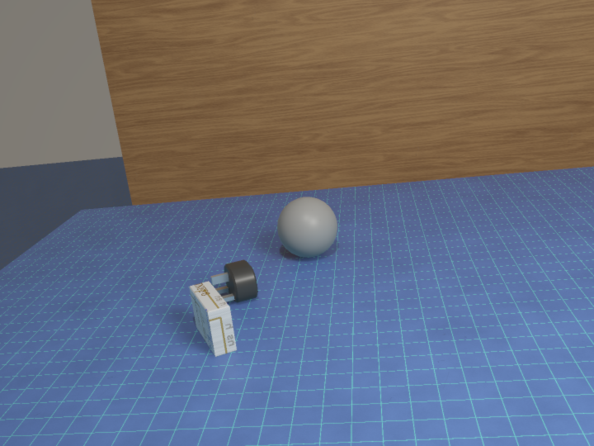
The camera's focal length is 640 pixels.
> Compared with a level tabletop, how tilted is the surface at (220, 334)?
90°
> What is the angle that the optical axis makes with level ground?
18°
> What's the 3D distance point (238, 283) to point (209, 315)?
0.094 m
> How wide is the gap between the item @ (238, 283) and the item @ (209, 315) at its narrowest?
0.027 m
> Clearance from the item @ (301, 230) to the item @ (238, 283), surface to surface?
0.063 m
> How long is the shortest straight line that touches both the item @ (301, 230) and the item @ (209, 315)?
0.136 m
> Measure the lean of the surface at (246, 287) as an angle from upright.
2°
